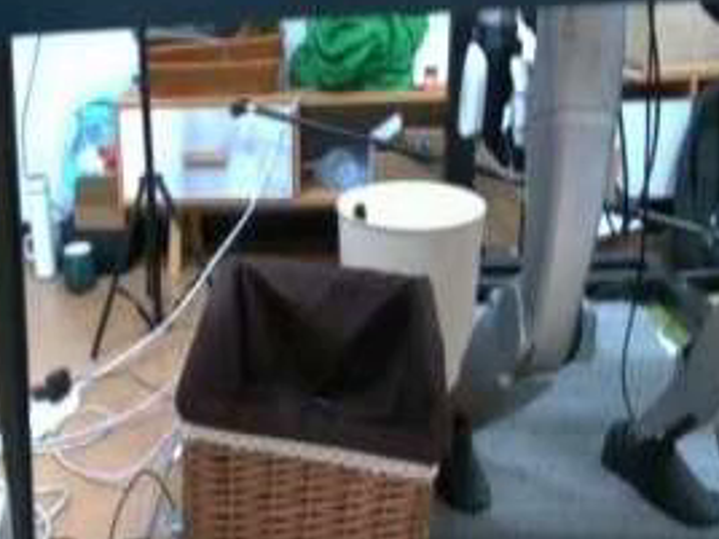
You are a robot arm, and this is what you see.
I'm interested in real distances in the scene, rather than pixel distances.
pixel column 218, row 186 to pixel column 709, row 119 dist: 126 cm.
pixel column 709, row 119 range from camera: 236 cm.
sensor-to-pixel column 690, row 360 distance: 123 cm.
